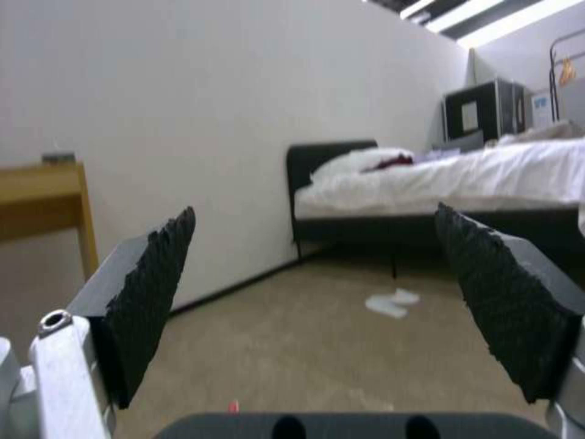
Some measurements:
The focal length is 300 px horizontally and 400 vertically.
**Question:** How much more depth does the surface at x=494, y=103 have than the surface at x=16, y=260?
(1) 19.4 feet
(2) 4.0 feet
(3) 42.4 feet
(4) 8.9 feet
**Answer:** (4) 8.9 feet

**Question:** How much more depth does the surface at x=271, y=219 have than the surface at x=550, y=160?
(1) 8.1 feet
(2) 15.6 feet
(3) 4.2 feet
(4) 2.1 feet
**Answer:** (3) 4.2 feet

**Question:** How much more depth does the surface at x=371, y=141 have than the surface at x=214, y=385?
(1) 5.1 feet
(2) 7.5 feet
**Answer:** (2) 7.5 feet

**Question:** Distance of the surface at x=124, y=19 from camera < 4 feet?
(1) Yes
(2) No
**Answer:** (2) No

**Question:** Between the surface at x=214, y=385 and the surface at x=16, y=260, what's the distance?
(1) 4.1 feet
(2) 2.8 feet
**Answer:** (1) 4.1 feet

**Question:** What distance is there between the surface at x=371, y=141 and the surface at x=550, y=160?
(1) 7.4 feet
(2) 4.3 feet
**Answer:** (1) 7.4 feet

